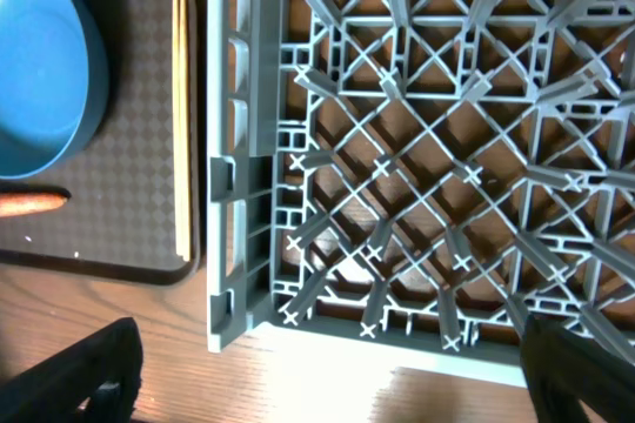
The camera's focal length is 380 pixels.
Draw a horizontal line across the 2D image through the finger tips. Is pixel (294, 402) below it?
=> Yes.
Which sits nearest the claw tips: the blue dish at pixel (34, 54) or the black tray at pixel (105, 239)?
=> The black tray.
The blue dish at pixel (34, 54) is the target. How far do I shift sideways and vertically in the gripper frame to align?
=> Left by 297 mm, up by 56 mm.
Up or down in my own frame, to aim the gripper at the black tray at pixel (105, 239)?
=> Down.
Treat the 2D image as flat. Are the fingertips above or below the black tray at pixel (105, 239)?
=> Below.
